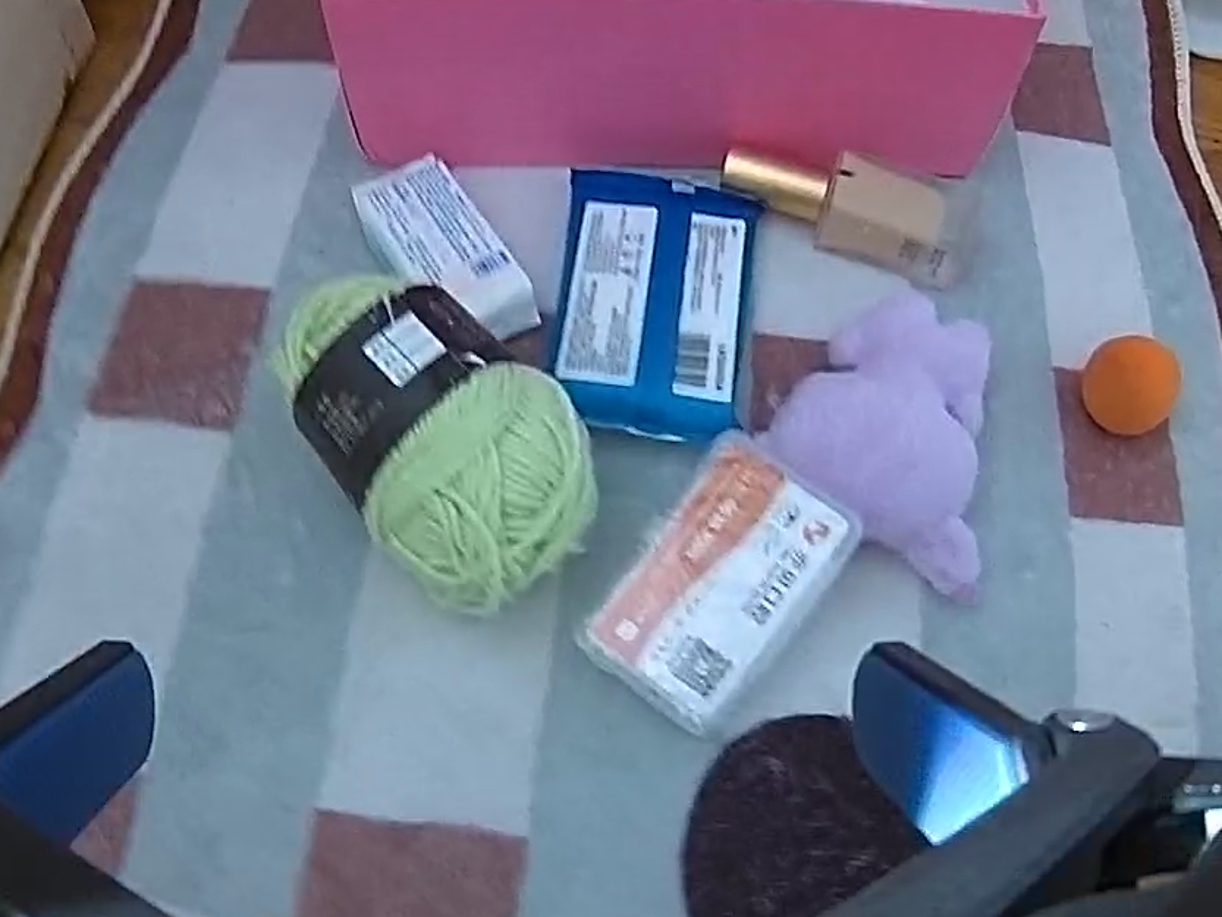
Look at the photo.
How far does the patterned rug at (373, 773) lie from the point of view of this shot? Its depth is about 35.7 centimeters.
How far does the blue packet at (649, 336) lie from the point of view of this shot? Its depth is about 41.2 centimeters.
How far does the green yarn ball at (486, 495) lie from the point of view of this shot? Its depth is about 33.0 centimeters.
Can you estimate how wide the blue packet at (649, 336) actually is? I'd put it at 7.3 centimeters.
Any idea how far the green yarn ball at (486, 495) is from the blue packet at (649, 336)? ~11.5 centimeters
